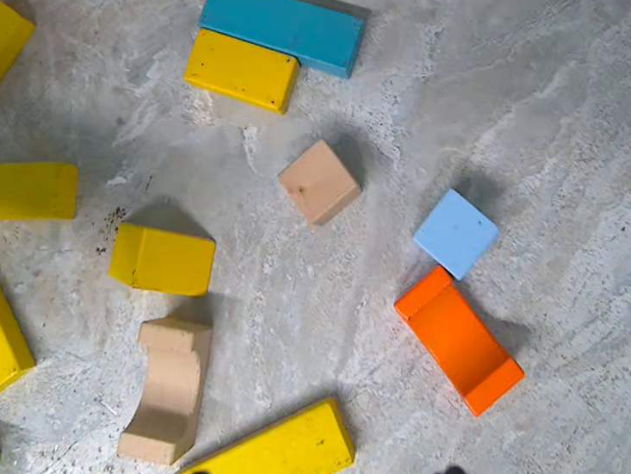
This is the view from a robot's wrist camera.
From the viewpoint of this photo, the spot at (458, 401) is twelve inches away.
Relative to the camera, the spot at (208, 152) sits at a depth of thirteen inches.
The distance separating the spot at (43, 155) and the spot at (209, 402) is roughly six inches.
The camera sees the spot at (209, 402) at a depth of thirteen inches.
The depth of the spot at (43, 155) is thirteen inches.
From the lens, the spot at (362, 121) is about thirteen inches away.
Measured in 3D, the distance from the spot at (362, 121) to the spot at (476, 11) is three inches.
